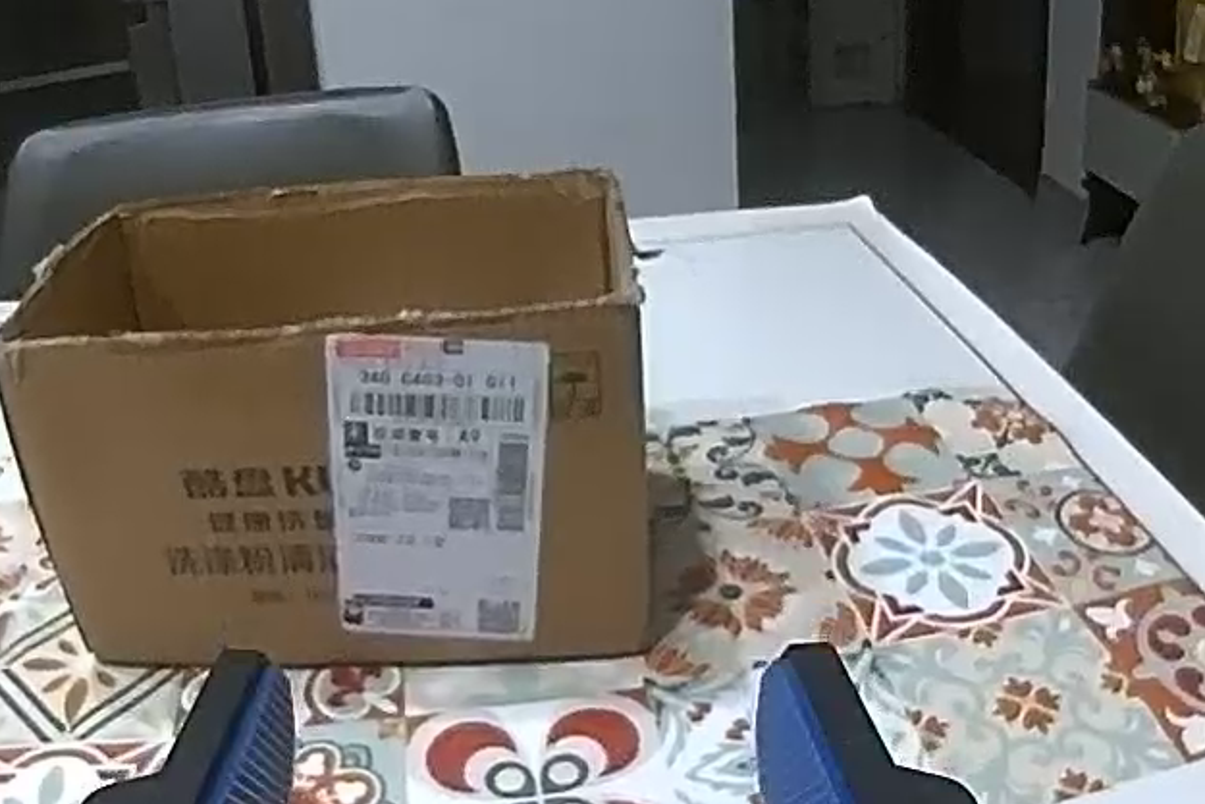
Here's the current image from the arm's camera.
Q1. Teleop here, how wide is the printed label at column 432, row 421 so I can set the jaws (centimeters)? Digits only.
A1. 7.2

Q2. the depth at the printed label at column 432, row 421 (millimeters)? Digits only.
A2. 396

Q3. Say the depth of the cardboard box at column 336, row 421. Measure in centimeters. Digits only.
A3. 39.7

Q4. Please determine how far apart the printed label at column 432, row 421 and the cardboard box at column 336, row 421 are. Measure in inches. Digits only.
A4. 1.3

